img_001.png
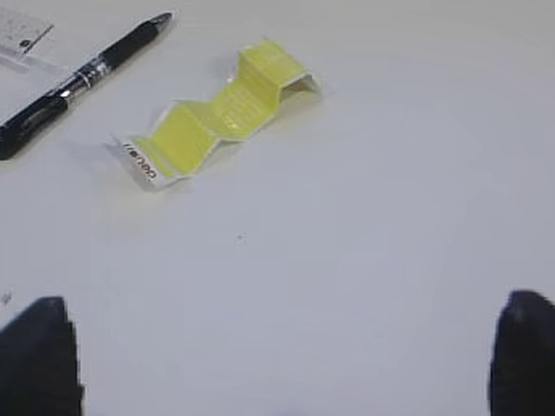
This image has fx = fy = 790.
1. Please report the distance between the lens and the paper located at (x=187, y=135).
419 millimetres
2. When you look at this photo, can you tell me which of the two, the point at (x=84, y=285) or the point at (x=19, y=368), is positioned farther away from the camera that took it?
the point at (x=84, y=285)
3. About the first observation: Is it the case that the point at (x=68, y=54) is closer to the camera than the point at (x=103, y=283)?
no
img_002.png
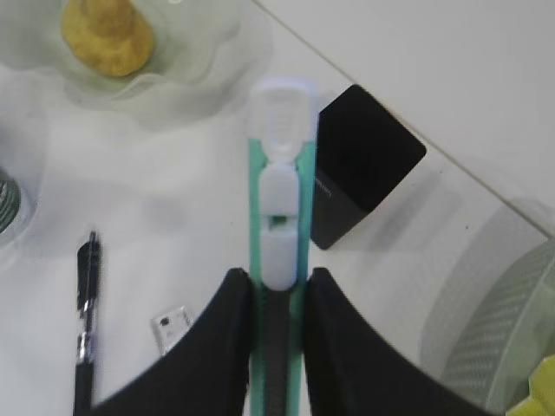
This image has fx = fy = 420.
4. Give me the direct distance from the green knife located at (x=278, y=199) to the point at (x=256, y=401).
60 millimetres
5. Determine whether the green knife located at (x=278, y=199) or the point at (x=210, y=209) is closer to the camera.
the green knife located at (x=278, y=199)
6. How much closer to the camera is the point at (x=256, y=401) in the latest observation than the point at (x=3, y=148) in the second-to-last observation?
292 millimetres
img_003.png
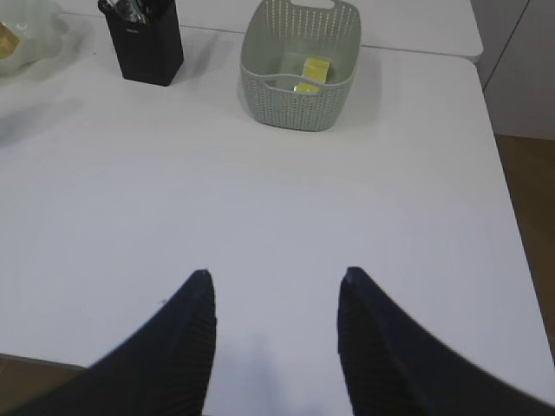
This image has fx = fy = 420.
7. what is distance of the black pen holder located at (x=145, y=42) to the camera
594 millimetres
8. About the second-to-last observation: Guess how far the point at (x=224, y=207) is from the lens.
374 millimetres
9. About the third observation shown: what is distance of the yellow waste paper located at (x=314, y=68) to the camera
658 millimetres
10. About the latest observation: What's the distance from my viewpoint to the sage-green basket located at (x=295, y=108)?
554 millimetres
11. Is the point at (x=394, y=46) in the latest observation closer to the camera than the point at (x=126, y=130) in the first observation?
no
